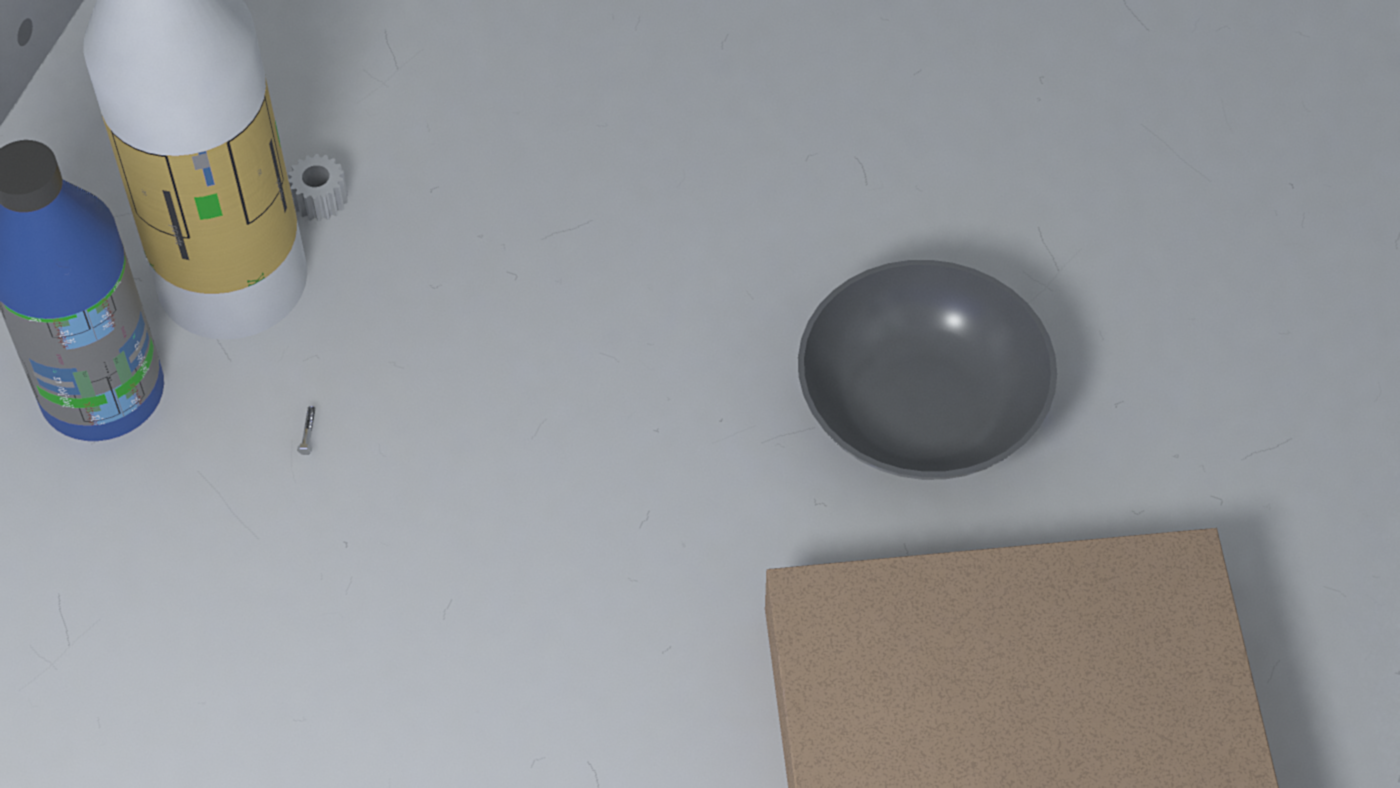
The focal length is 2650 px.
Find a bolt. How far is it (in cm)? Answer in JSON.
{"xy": [307, 432], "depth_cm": 128.1}
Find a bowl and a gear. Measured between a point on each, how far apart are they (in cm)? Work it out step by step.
Bowl: at (927, 369), depth ≈ 130.2 cm
Gear: at (318, 187), depth ≈ 134.2 cm
Difference across the image ≈ 31.9 cm
Depth difference = 134.2 − 130.2 = 4.0 cm
Total distance = √(difference across the image² + depth difference²) = √(31.9² + 4.0²) = 32.1 cm
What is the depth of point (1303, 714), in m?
1.206
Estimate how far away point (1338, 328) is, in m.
1.319
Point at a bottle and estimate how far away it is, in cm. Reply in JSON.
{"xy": [72, 301], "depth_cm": 118.8}
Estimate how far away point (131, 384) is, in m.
1.261
